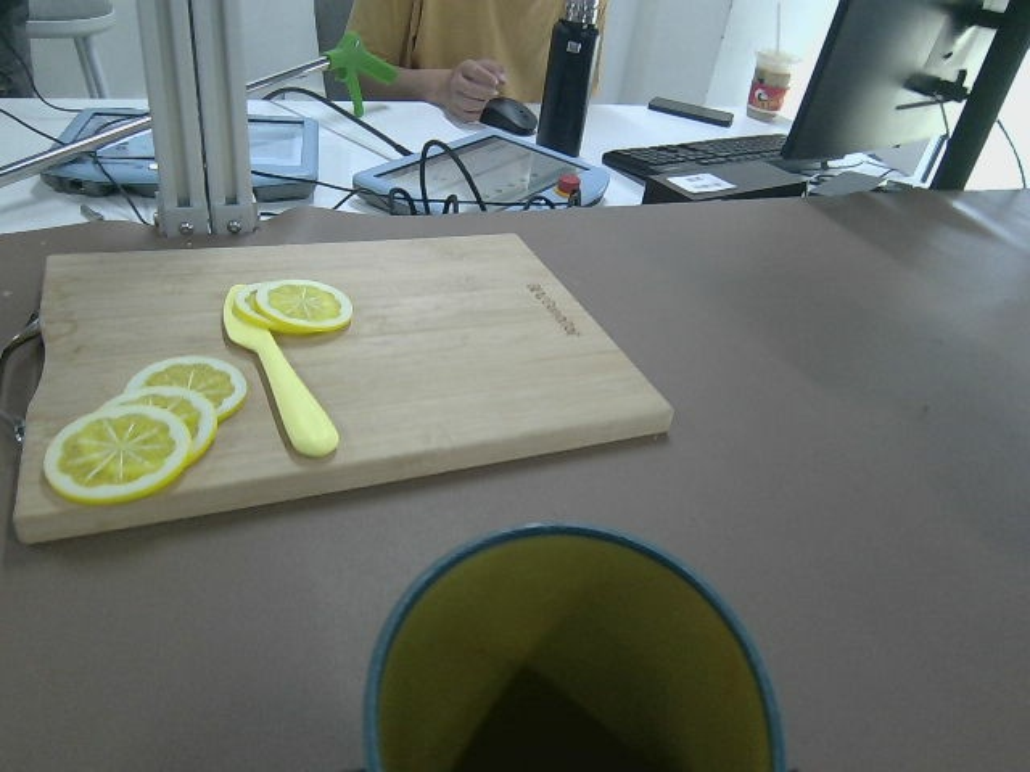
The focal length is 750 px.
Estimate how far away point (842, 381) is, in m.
0.519
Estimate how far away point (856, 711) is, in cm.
30.5
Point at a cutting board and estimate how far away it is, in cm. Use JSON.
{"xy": [470, 362], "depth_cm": 44.3}
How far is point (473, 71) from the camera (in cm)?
121.9
